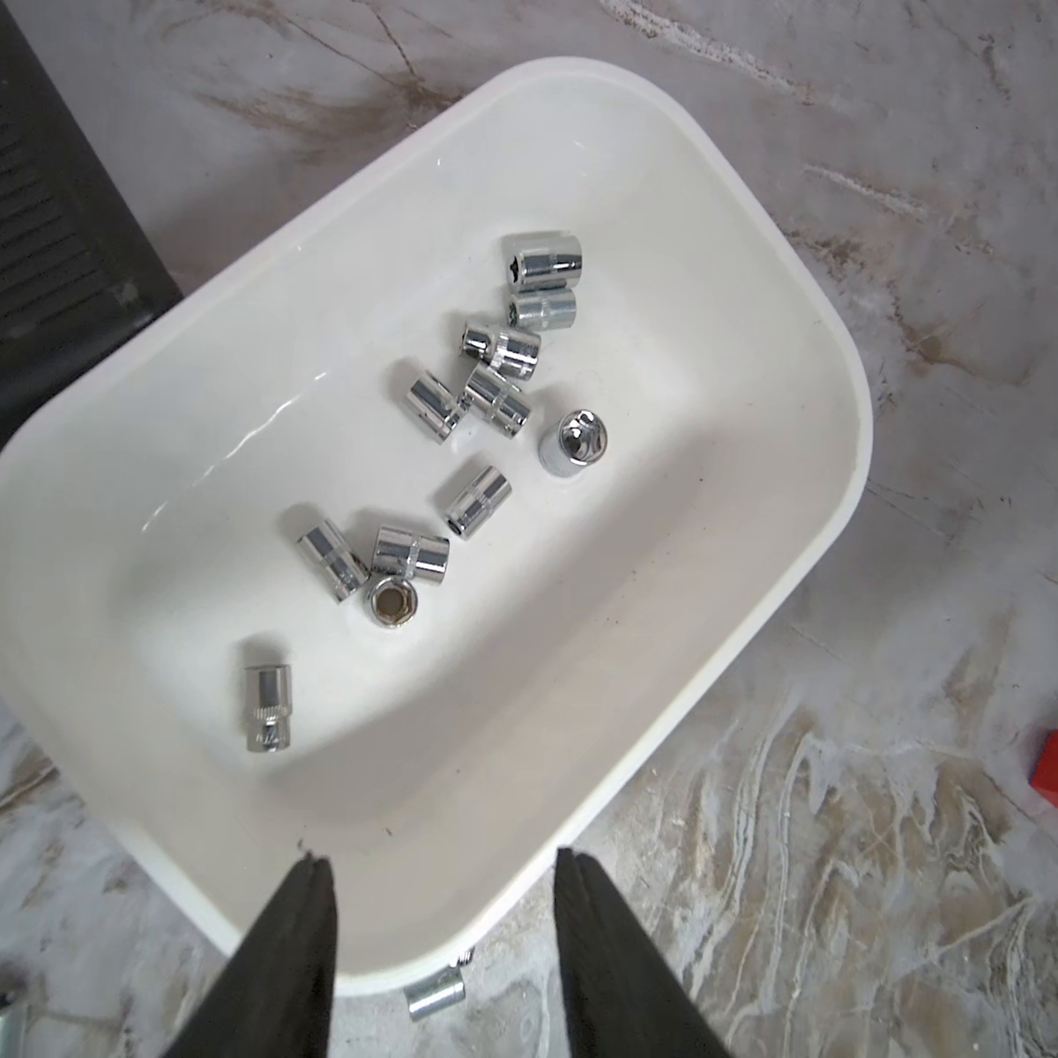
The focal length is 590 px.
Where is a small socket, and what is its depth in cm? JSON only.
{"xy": [485, 494], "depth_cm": 21.6}
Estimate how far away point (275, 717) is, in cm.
19.5
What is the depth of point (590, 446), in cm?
21.8
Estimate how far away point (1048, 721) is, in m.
0.269
